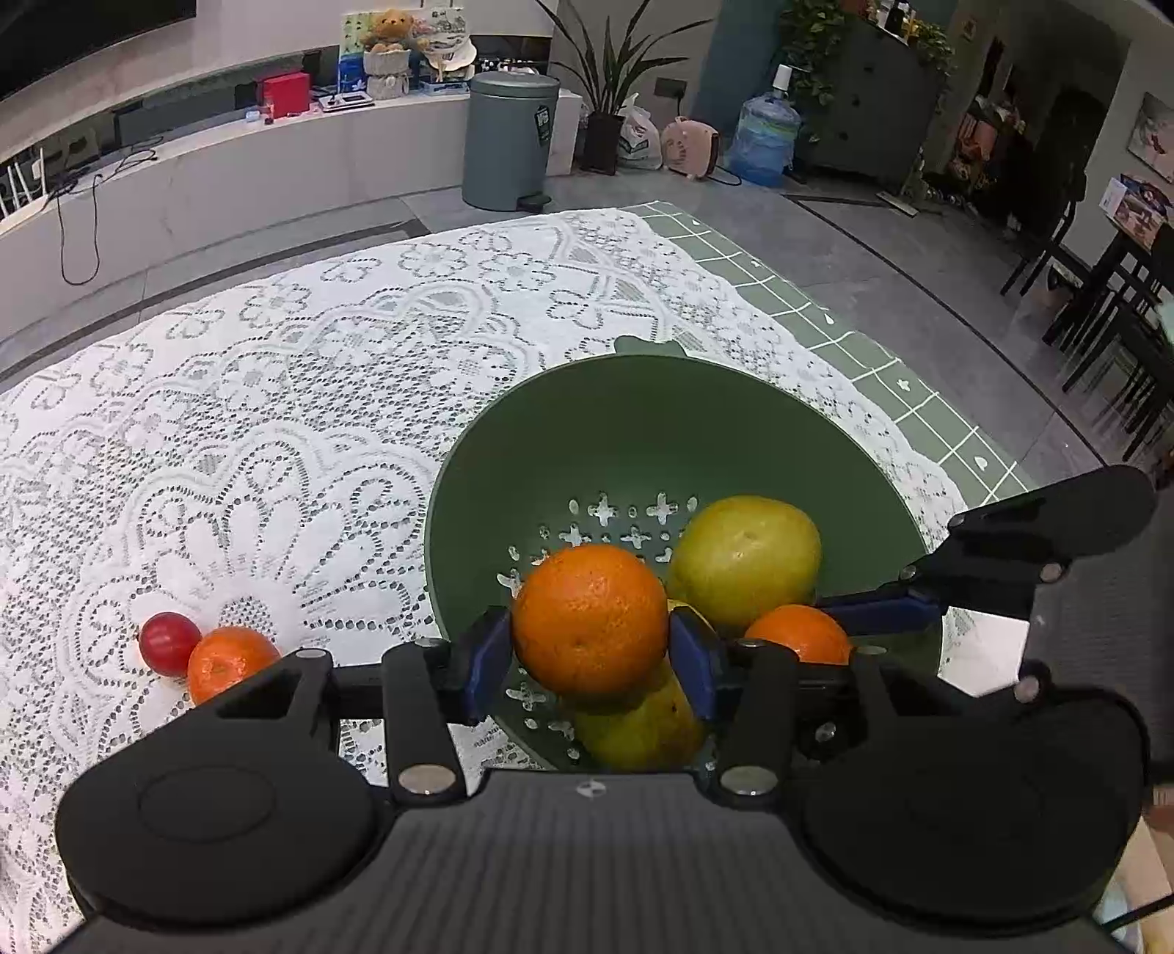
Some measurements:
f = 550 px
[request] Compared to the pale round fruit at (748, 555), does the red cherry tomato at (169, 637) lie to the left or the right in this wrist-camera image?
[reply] left
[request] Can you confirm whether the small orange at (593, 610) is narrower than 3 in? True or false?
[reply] true
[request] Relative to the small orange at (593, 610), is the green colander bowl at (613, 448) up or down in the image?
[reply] up
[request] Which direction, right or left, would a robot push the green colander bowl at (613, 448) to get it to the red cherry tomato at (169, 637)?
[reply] left
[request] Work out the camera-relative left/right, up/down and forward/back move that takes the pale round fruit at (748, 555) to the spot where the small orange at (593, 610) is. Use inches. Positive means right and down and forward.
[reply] (-2.5, +0.2, -3.0)
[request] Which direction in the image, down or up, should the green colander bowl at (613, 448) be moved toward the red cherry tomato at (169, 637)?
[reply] down
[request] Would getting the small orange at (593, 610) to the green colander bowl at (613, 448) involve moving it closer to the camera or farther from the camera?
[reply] farther
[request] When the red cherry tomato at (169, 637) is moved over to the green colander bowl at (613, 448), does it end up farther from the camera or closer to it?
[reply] farther
